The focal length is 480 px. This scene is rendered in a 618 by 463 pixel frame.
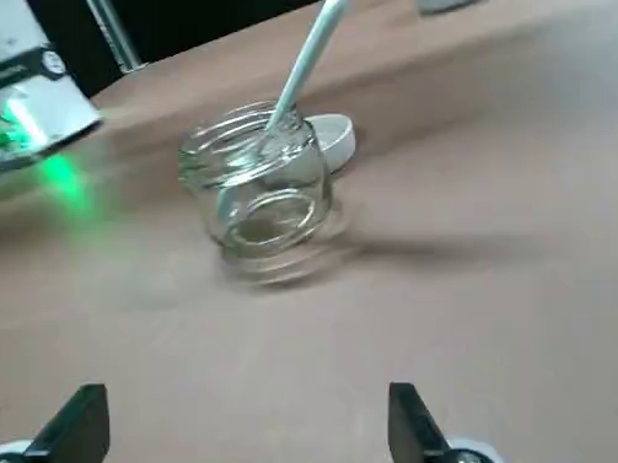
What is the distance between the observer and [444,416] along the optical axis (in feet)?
0.532

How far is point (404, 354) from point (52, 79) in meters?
0.758

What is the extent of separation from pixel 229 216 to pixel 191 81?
0.688 metres

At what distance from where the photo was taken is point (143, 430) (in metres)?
0.196

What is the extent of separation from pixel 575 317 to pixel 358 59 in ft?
1.586

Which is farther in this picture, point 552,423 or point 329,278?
point 329,278

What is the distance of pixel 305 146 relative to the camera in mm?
273

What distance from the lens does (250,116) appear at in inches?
11.35

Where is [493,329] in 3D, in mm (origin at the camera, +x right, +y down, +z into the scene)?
(69, 37, 185)

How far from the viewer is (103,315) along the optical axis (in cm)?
28.2

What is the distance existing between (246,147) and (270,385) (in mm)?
130

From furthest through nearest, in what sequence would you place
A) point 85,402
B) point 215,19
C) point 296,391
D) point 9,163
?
1. point 215,19
2. point 9,163
3. point 296,391
4. point 85,402

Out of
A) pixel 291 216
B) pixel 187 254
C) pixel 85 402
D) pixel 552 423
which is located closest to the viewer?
pixel 85 402

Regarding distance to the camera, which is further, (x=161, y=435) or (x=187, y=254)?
(x=187, y=254)

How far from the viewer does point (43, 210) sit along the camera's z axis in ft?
1.648

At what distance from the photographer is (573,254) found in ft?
0.672

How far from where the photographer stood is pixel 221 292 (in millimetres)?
263

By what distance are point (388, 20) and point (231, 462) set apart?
2.356 ft

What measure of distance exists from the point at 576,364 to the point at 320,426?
0.089 meters

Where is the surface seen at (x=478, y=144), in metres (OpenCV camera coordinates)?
(0.108, -0.056, 0.311)

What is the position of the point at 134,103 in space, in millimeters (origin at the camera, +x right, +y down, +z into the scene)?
(-333, -244, 880)

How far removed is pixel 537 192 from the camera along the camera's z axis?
9.80 inches

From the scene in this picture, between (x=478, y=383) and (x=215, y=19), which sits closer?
(x=478, y=383)
